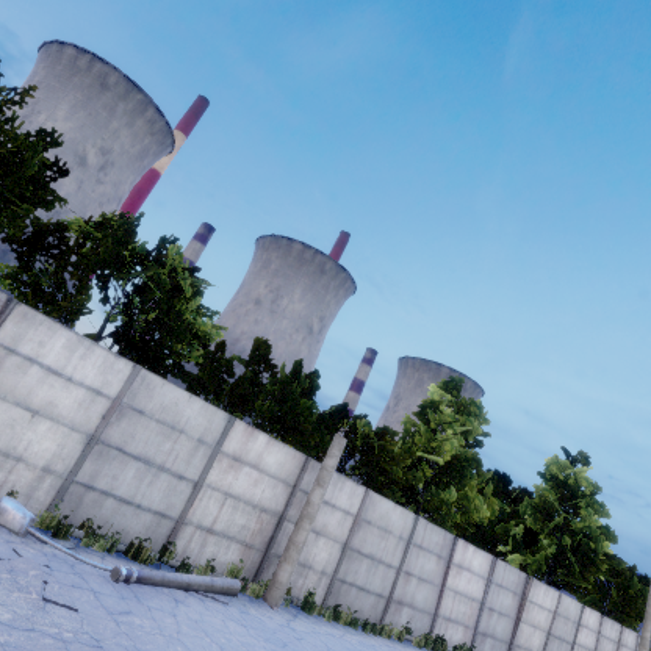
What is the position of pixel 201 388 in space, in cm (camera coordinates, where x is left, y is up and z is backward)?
(496, -244, -2027)

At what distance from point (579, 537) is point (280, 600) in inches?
874

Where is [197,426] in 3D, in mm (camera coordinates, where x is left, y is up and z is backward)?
(3314, -2562, -13315)

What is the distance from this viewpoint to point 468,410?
80.2ft

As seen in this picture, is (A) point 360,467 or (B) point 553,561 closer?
(A) point 360,467

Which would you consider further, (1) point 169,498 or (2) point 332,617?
(2) point 332,617

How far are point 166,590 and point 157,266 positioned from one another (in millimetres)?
9315

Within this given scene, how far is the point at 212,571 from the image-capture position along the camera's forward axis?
13633 mm

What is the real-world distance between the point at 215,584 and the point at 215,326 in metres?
9.62

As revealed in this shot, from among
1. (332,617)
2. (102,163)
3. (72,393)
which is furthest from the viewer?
(102,163)

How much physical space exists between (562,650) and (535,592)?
458 centimetres

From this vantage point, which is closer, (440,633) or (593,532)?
(440,633)

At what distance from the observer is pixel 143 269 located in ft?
55.0

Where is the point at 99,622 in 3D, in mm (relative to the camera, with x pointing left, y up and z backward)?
(3382, -4389, -7935)

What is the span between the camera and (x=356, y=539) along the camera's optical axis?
55.6 ft

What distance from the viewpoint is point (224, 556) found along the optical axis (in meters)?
14.0

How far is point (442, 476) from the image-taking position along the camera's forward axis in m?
22.2

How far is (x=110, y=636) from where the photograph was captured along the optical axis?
767 cm

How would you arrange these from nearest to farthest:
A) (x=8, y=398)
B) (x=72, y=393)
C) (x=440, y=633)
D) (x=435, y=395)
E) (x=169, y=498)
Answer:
(x=8, y=398) < (x=72, y=393) < (x=169, y=498) < (x=440, y=633) < (x=435, y=395)

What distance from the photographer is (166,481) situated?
12.9m

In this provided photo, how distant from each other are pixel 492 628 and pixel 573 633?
7393 mm

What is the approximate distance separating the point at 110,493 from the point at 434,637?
14.0 meters

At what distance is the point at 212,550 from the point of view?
45.1 ft
